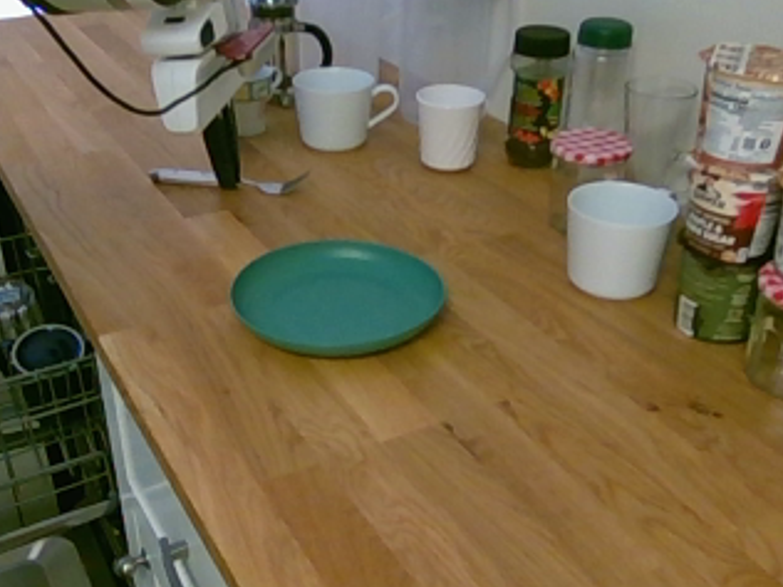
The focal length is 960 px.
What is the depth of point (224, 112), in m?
1.063
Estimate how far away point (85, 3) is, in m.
0.909
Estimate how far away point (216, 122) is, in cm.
105.5
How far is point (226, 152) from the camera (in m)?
1.083
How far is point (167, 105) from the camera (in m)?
0.973
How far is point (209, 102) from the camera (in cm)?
100.8
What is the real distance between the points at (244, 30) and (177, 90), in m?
0.170
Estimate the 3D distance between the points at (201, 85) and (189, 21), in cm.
6.5
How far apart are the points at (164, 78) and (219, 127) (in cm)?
11.0
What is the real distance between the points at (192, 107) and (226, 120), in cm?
10.5
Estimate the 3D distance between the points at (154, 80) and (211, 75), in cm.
7.3
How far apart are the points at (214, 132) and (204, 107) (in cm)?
7.1
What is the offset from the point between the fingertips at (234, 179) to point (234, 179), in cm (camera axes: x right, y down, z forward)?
0.2, 0.2, -1.3
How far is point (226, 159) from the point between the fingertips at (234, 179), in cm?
3.6
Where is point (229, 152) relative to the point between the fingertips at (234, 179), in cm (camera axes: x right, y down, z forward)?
0.0, -2.4, -4.0
